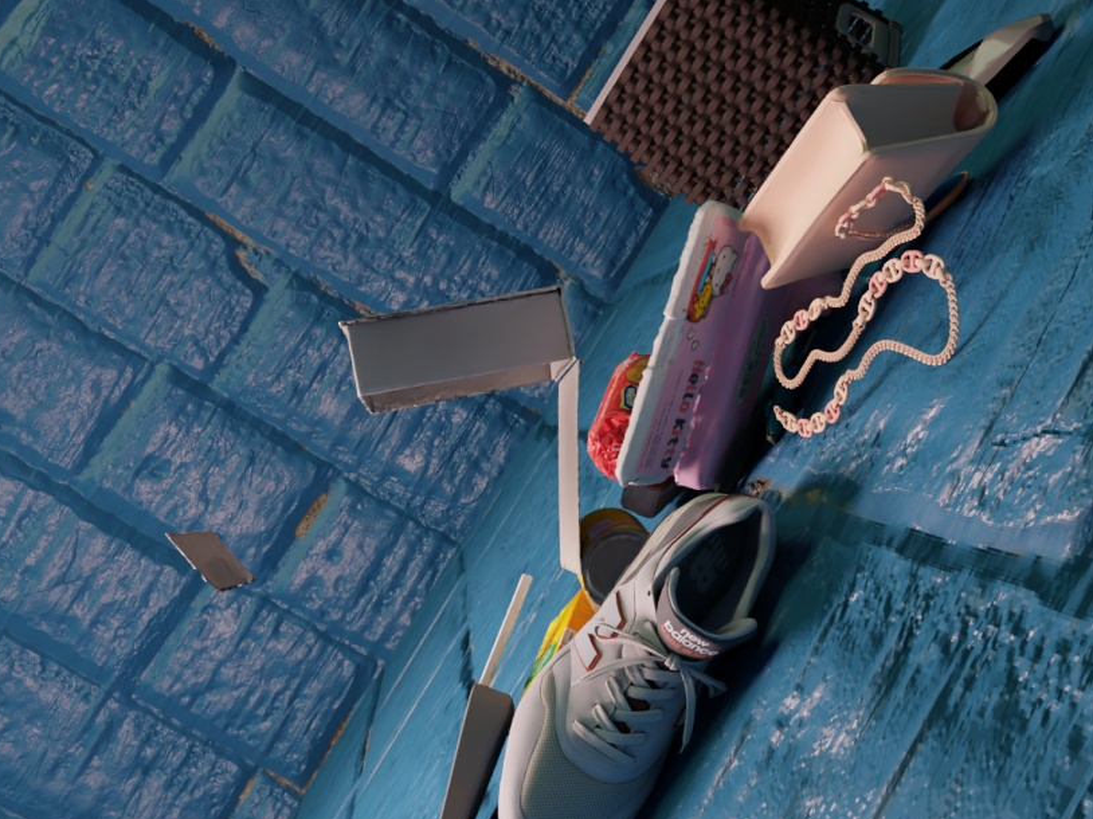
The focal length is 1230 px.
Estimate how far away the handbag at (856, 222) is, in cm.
76.9
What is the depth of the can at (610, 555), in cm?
97.3
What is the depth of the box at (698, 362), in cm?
86.8
